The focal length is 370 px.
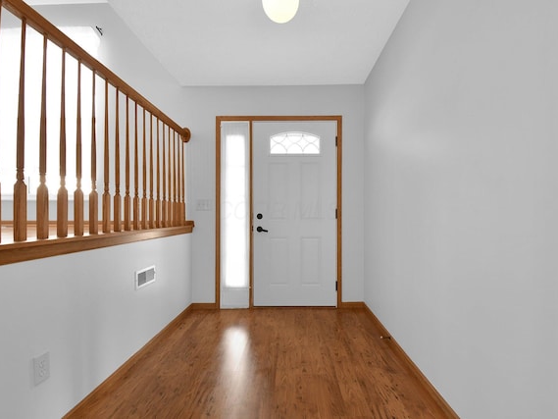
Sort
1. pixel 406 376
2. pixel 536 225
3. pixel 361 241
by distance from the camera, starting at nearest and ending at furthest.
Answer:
pixel 536 225 → pixel 406 376 → pixel 361 241

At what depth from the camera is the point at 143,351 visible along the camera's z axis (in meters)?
2.67

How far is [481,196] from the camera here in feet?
5.03

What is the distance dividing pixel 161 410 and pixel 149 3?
2581 millimetres

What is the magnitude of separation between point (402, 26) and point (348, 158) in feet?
5.35

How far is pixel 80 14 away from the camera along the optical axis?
12.0 ft

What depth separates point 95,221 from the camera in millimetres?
2003

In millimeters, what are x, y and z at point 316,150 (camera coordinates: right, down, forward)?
(419, -661, 4157)

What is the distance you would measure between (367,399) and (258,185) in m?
2.59

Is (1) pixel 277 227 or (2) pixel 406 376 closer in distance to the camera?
(2) pixel 406 376

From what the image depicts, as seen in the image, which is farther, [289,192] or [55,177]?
[289,192]

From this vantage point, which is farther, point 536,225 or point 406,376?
point 406,376

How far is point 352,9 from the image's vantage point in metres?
2.62

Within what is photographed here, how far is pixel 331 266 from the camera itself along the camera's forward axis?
4.13 metres

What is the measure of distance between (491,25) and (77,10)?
12.4 ft

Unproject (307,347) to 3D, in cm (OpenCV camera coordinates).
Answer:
(22, 107, 285)

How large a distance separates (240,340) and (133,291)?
98 centimetres

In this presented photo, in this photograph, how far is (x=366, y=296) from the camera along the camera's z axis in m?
3.97

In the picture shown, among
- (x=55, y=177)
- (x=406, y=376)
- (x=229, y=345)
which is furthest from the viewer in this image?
(x=55, y=177)

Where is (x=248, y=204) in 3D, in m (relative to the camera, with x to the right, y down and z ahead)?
(-0.34, -0.05, 4.13)

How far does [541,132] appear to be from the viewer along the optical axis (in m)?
1.15

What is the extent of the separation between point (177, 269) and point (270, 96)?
214cm

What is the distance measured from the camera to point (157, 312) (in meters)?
2.99
